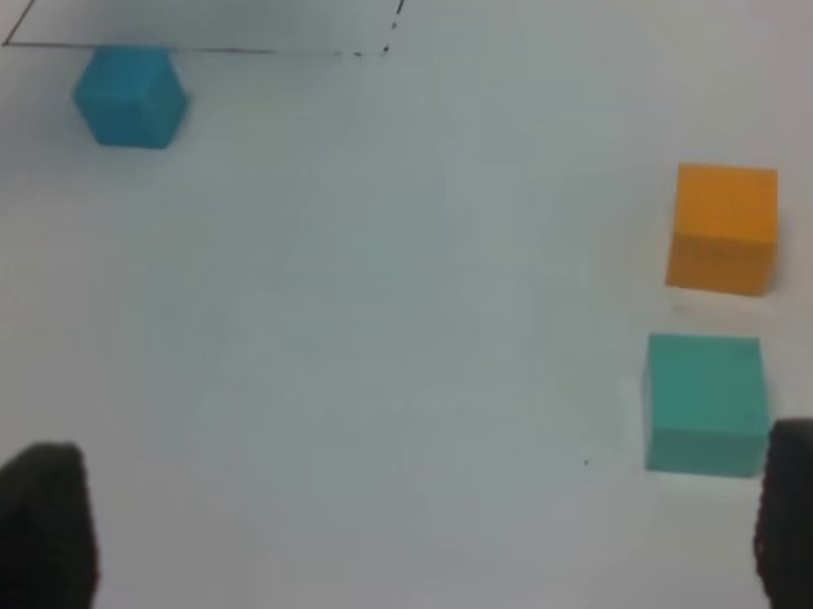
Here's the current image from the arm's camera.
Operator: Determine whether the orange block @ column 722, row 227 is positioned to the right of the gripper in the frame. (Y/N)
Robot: Y
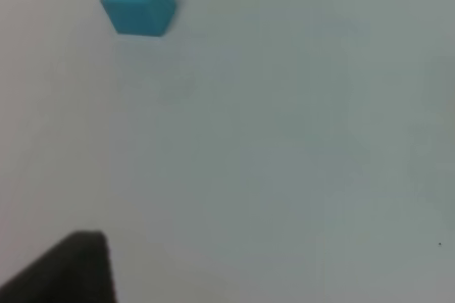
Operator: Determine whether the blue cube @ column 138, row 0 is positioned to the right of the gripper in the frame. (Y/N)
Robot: N
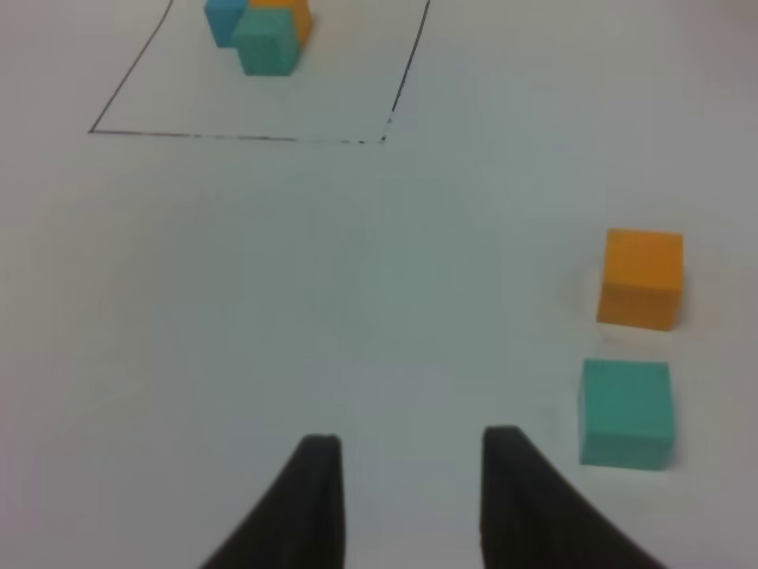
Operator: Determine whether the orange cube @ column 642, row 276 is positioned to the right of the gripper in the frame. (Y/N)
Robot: Y
